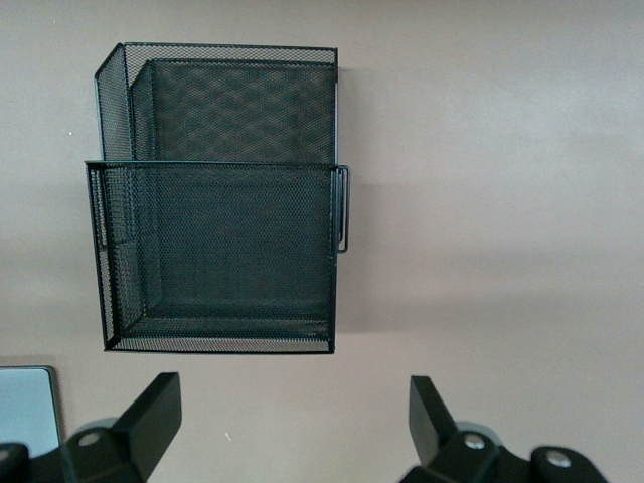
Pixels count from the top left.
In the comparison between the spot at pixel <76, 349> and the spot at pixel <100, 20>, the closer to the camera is the spot at pixel <100, 20>.
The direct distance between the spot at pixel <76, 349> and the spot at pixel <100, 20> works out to 45.7 cm.
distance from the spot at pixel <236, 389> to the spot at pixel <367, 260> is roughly 27.9 cm
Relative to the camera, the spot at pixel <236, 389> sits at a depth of 58.7 cm.
